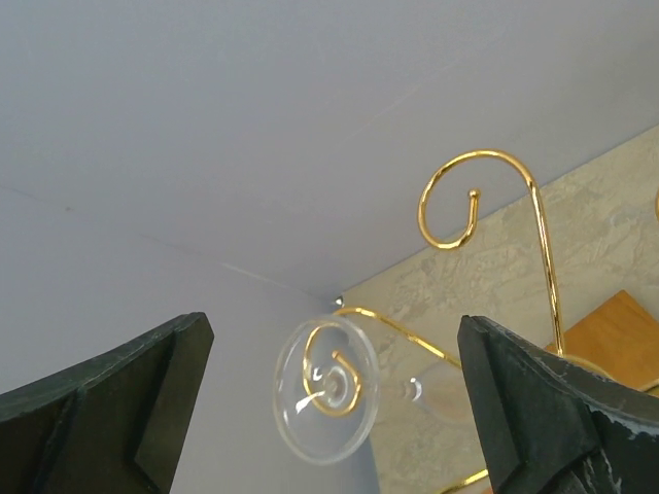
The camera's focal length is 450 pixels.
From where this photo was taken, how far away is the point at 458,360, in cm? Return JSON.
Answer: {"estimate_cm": 52.4}
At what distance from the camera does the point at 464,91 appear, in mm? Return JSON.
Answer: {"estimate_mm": 403}
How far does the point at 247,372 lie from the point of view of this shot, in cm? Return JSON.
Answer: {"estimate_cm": 52.5}
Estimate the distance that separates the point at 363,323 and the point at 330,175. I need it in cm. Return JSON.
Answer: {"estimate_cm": 26.3}
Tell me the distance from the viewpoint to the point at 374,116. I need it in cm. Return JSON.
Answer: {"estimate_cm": 41.5}
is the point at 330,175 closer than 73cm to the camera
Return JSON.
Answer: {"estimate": true}
